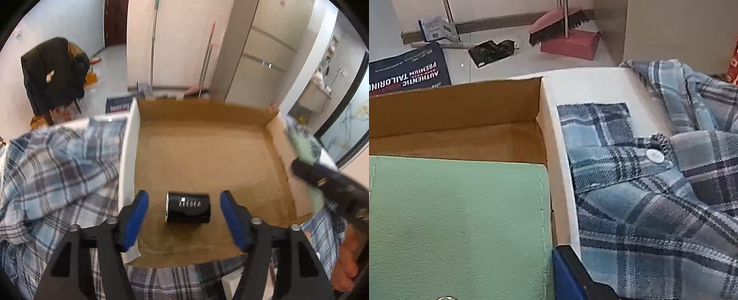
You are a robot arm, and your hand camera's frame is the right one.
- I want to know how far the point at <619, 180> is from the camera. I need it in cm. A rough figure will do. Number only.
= 20
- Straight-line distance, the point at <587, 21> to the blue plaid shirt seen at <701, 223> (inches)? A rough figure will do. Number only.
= 60
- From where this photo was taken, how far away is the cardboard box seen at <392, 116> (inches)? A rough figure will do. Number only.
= 8
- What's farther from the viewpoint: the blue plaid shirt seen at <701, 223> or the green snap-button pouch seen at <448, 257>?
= blue plaid shirt
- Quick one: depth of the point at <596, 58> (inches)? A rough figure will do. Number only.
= 57
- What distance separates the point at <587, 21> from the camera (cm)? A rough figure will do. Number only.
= 156
